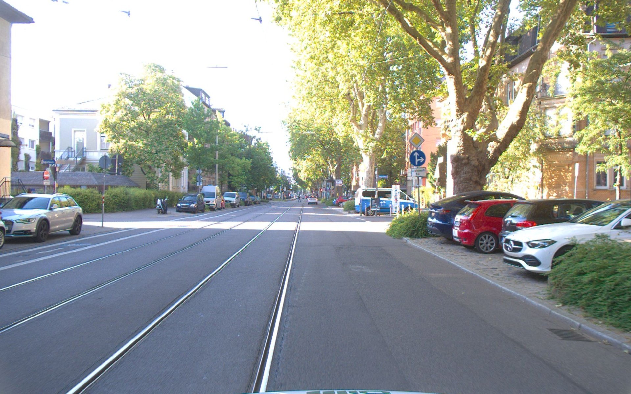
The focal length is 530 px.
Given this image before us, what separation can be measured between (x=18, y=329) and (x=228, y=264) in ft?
19.5

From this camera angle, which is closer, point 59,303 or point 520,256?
point 59,303

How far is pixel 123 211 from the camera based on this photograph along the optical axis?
41745mm

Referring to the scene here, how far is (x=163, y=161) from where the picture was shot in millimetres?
49597

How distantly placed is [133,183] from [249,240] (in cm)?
3493

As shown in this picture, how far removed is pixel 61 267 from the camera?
443 inches

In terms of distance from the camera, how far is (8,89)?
2663cm

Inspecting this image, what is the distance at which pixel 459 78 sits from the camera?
65.6ft

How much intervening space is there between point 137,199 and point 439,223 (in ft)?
108

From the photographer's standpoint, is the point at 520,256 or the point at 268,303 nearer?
the point at 268,303

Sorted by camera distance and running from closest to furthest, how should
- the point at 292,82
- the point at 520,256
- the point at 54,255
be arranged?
1. the point at 520,256
2. the point at 54,255
3. the point at 292,82

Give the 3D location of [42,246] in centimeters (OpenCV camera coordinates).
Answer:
(-866, 157, 1655)

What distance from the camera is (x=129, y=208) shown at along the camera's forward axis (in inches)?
1671

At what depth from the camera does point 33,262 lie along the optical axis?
12.4 metres

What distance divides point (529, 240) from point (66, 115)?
189ft

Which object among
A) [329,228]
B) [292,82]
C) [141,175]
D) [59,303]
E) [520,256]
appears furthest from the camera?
[141,175]

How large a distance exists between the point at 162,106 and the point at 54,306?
4642 centimetres

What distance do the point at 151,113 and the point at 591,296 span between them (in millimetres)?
49266

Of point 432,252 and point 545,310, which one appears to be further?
point 432,252

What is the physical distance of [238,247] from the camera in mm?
15598

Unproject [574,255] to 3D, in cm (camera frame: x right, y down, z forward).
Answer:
(393, 91, 820)

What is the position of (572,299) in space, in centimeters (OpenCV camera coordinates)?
(375, 150, 788)

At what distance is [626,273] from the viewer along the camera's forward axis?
22.0ft
